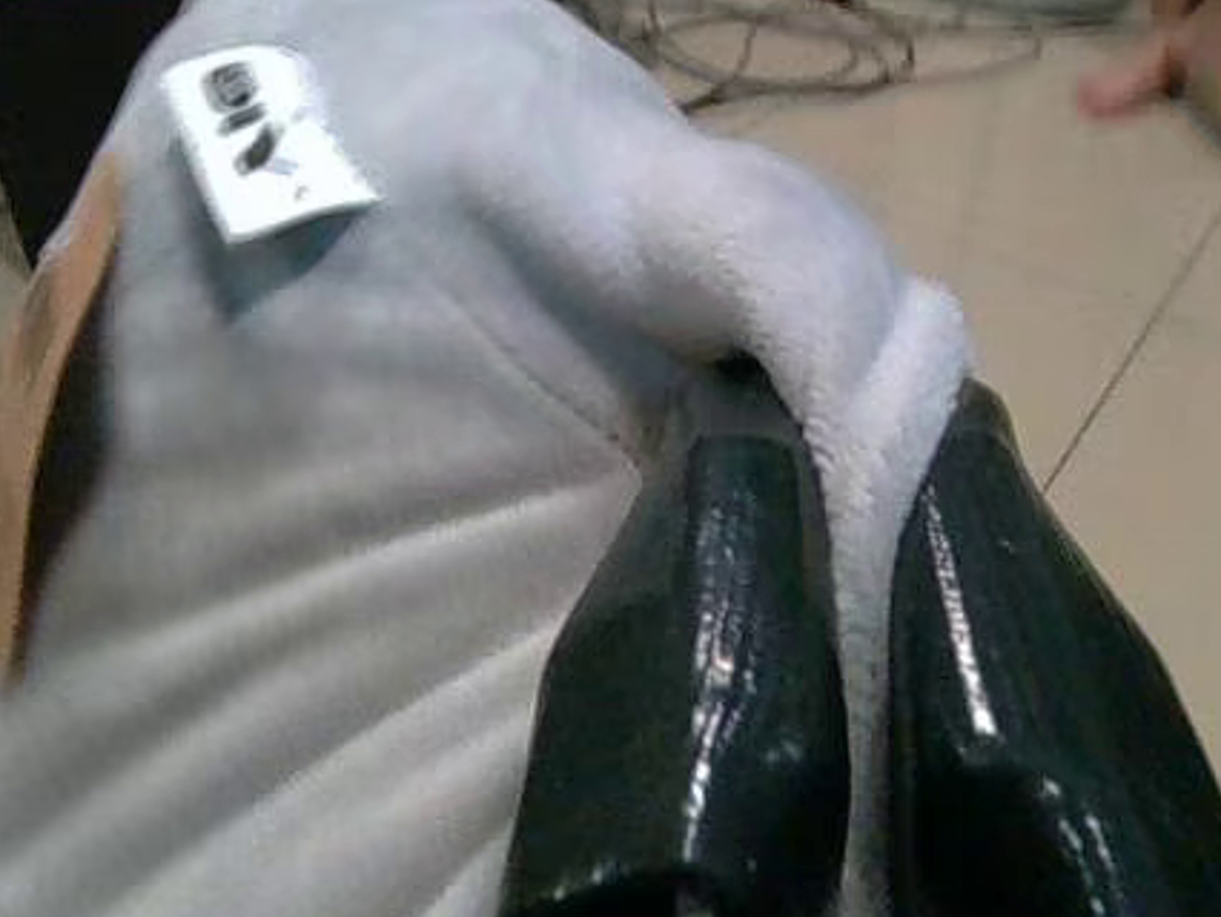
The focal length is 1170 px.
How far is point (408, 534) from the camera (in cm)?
11.0
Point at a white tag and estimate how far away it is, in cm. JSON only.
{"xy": [267, 161], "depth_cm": 12.9}
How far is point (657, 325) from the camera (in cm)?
9.7
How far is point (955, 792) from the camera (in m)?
0.059
